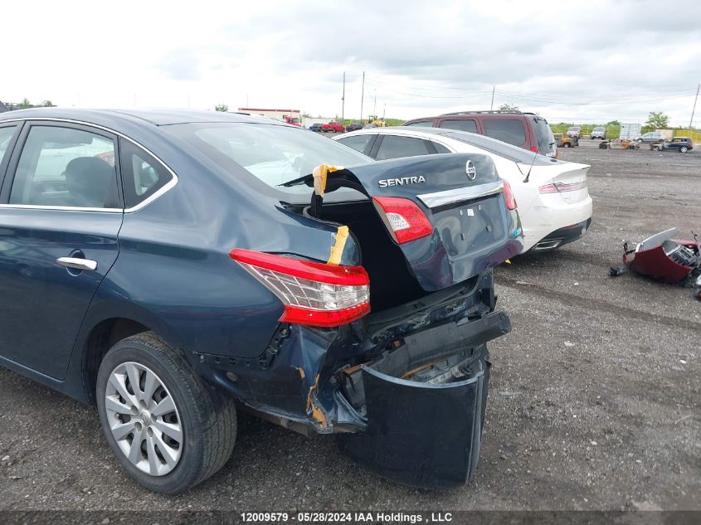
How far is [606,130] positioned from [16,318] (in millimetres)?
81590

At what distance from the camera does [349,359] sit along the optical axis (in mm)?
2383

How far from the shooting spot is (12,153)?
3.12 meters

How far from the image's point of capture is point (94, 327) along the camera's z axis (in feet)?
8.58

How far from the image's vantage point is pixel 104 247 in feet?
8.27

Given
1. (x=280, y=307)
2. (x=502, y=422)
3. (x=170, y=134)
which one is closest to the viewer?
(x=280, y=307)

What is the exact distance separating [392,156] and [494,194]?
14.9ft

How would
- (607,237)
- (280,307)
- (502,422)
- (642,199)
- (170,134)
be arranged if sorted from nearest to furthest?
1. (280,307)
2. (170,134)
3. (502,422)
4. (607,237)
5. (642,199)

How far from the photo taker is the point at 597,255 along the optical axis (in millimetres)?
7340

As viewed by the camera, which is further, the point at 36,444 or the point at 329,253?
the point at 36,444

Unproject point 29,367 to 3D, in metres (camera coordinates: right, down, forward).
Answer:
(-1.74, 0.57, 3.02)

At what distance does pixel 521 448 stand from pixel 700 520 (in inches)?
32.9

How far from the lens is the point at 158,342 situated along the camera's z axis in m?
2.46

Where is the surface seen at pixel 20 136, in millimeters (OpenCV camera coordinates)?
(-1849, -706, 3125)

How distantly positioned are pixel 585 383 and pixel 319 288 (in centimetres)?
246

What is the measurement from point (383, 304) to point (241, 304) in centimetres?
85

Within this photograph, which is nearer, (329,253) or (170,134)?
(329,253)

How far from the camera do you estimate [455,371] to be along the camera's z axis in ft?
9.48

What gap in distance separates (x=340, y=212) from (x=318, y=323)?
645 mm

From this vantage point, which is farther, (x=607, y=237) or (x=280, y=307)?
(x=607, y=237)

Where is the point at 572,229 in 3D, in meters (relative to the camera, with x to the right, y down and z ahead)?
(2.50, -0.37, 6.28)

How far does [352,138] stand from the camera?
26.3 feet

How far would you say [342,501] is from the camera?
8.46 feet
